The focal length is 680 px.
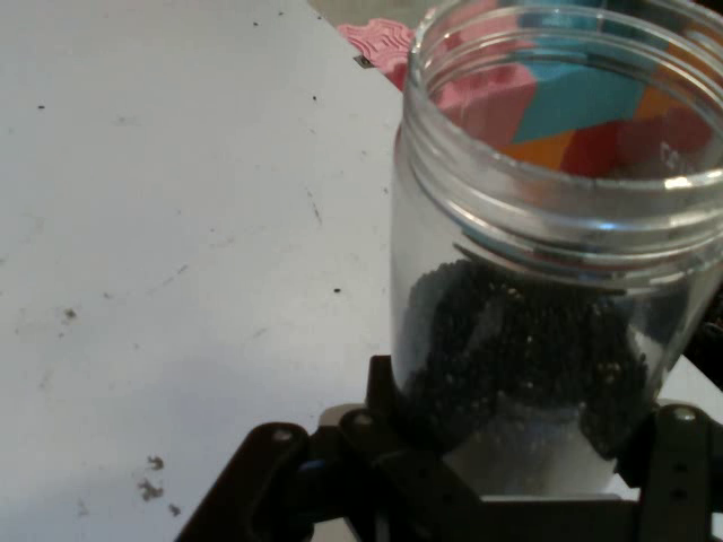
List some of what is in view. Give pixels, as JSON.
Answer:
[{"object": "jar", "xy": [552, 281]}]

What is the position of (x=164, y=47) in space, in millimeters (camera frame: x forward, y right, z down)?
(462, -133, -150)

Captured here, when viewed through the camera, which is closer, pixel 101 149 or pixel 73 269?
pixel 73 269

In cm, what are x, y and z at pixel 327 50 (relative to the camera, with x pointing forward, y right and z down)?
(48.7, -2.5, -15.7)

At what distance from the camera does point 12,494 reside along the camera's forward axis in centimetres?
24.5

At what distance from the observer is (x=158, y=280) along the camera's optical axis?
0.32 metres

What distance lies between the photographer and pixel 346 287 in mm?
332

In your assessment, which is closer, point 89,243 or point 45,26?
point 89,243

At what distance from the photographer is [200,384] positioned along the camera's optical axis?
0.936ft

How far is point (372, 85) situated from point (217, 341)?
23.5 centimetres

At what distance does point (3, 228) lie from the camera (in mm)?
333

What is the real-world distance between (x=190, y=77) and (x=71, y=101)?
7.4 cm

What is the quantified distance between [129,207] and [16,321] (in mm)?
84

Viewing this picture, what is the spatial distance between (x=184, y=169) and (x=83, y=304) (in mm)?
104

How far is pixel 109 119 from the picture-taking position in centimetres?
40.2

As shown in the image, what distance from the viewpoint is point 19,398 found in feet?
0.89

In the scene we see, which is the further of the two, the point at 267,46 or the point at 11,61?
the point at 267,46

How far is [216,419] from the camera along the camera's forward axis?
0.901ft
